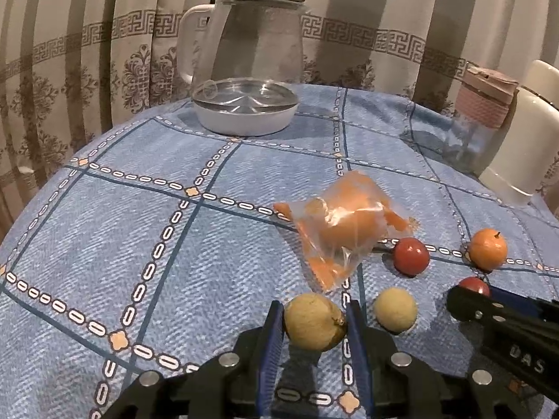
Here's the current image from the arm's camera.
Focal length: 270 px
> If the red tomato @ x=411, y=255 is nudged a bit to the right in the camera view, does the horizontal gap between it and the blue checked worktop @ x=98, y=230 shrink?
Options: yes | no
no
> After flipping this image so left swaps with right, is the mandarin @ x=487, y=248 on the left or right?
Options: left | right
left
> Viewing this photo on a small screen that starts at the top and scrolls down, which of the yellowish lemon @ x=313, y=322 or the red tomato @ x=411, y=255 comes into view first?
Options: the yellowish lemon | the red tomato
the red tomato
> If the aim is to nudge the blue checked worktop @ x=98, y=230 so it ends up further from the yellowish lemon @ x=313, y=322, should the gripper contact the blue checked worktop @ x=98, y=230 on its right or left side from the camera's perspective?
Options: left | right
right
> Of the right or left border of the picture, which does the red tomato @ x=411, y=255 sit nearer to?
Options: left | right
right
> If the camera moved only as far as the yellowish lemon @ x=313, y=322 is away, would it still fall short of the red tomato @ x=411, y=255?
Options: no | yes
yes
